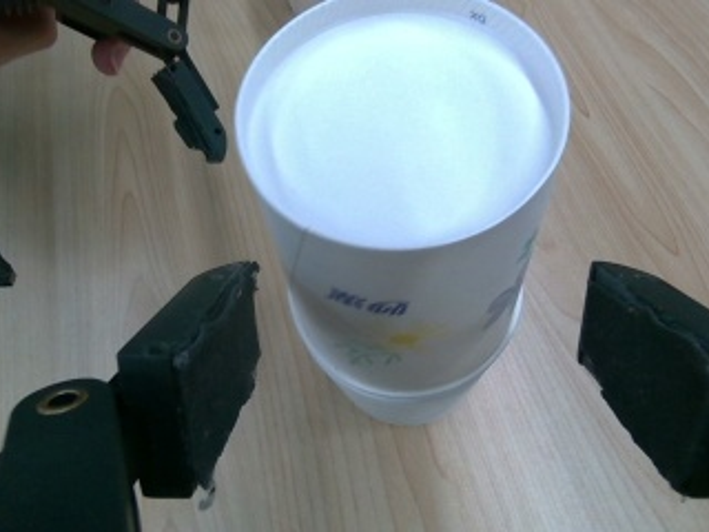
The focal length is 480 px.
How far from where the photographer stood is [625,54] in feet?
0.989

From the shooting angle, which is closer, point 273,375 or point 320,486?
point 320,486

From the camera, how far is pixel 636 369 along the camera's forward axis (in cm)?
7.8

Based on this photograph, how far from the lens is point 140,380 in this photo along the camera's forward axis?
0.067 m

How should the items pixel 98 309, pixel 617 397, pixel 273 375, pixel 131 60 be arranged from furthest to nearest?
pixel 131 60, pixel 98 309, pixel 273 375, pixel 617 397

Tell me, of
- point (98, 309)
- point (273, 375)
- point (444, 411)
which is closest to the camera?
point (444, 411)

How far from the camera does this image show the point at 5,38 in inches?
7.75

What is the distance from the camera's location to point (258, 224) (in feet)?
0.925

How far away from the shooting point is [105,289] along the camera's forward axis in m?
0.277

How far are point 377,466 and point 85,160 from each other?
0.259 meters

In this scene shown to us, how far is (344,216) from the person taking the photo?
8.2cm

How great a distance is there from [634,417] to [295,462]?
18.1 cm

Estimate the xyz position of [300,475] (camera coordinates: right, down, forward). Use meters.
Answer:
(-0.025, 0.098, 0.227)

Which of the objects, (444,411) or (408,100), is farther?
(444,411)

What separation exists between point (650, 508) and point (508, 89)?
8.22 inches

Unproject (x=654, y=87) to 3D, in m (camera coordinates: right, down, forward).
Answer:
(0.188, -0.112, 0.289)

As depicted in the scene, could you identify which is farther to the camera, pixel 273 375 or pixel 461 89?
pixel 273 375

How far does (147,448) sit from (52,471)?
1.6cm

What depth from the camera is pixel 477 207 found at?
3.16 inches

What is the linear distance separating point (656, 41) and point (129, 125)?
1.148 ft

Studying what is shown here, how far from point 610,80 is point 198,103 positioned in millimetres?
252

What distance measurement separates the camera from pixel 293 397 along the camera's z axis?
242 mm

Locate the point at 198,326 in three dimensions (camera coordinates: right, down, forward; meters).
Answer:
(-0.023, 0.009, 0.074)
